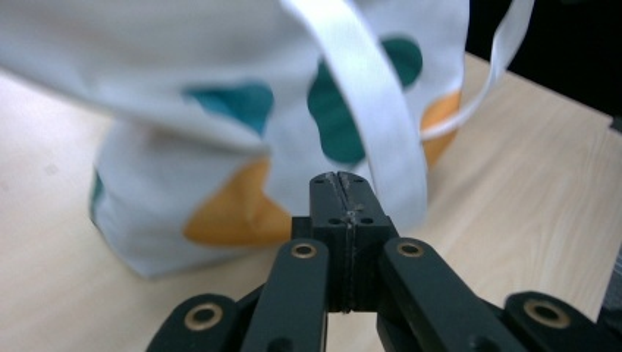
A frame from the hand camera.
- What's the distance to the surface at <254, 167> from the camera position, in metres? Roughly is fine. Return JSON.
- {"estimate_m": 0.19}
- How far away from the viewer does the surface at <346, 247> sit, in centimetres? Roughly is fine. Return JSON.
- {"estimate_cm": 8}
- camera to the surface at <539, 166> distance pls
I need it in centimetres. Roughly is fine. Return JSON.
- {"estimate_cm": 37}
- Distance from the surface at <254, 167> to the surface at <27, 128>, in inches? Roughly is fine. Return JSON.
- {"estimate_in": 11}
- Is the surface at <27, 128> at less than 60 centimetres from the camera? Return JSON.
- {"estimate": true}
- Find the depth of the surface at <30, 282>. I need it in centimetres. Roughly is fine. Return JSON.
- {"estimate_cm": 21}
